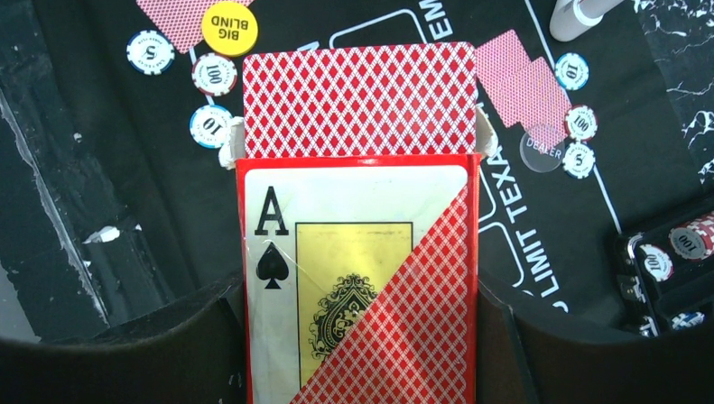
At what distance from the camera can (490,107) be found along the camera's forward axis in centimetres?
40.5

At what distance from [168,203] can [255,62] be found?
0.291 m

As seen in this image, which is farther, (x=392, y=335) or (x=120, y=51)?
(x=120, y=51)

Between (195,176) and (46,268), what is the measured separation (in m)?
0.147

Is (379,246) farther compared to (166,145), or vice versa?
(166,145)

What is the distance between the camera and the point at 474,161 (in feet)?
0.328

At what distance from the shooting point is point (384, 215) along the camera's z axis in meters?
0.102

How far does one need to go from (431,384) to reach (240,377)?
0.174ft

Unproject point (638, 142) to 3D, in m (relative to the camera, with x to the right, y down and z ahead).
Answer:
(0.316, -0.067, 0.430)

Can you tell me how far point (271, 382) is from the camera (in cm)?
9.4

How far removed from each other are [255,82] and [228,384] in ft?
0.249

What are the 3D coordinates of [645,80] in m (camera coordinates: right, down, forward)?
(0.327, -0.138, 0.434)

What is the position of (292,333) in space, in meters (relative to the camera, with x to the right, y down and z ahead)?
(-0.017, 0.036, 0.105)

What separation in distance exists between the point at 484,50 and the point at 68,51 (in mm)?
392

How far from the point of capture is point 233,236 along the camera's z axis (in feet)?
1.194

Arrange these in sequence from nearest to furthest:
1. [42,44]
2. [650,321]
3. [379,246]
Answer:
1. [379,246]
2. [42,44]
3. [650,321]

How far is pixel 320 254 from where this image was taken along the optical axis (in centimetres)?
10.4

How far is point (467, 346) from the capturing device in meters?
0.064

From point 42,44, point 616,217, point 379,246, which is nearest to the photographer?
point 379,246

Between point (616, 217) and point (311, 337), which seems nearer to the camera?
point (311, 337)

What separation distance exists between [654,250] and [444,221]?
42.5cm

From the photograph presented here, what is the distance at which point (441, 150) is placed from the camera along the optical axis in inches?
3.99

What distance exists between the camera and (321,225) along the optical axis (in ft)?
0.343
